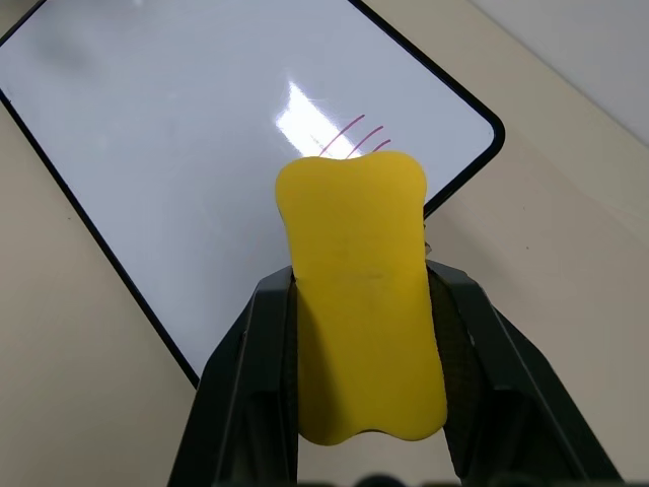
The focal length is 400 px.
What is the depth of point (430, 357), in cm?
8.2
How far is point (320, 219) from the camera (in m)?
0.093
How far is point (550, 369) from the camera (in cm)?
6.6
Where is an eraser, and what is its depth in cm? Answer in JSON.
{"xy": [362, 294], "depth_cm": 8.8}
